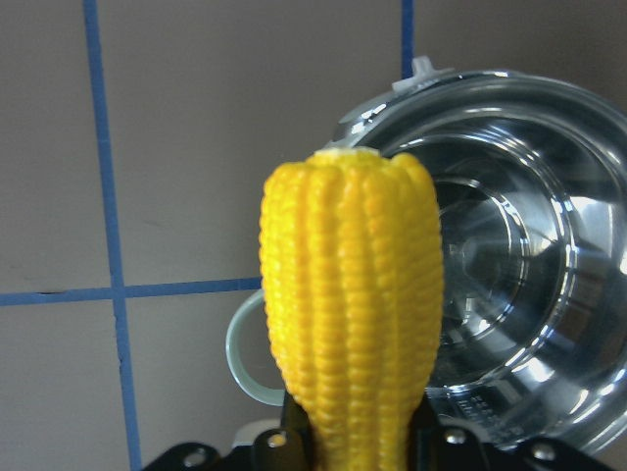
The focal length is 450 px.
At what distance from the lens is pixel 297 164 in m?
0.127

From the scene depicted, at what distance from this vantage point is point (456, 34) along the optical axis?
356mm

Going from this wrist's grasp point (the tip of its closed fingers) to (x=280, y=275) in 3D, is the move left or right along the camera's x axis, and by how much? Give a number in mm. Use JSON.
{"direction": "left", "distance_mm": 22}

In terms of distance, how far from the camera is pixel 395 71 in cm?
35.6

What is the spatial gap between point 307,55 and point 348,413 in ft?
0.959

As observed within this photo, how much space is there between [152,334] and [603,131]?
0.346m

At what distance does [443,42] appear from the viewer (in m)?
0.356

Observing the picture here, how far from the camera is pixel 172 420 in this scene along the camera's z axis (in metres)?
0.384

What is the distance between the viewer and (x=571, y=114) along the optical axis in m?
0.246

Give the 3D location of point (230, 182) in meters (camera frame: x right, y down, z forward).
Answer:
(-0.069, -0.042, 0.359)

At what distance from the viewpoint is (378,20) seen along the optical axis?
1.149 ft

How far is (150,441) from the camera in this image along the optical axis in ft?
1.263

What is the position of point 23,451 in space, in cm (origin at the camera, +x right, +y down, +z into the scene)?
(-24.8, 18.3, 37.9)

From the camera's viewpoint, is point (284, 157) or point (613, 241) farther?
point (284, 157)

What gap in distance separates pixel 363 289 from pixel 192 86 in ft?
0.927

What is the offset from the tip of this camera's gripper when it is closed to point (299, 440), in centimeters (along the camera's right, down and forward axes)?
(-1.7, -0.7, -4.6)

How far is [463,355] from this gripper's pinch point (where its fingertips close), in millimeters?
211

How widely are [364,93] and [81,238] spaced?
0.824 ft

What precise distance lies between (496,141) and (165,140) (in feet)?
0.795

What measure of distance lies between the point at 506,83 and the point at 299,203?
175 millimetres

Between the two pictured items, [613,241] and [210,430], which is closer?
[613,241]

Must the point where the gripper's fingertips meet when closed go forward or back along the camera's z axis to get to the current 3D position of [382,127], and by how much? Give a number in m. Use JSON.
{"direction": "forward", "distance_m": 0.089}

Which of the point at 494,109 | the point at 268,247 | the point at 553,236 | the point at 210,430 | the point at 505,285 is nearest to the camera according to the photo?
the point at 268,247

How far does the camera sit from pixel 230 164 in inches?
14.07

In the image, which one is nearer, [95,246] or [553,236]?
[553,236]

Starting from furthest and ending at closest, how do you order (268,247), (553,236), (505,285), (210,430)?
(210,430) → (505,285) → (553,236) → (268,247)

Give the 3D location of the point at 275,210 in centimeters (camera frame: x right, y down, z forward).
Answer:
(-1.2, -0.7, 12.4)
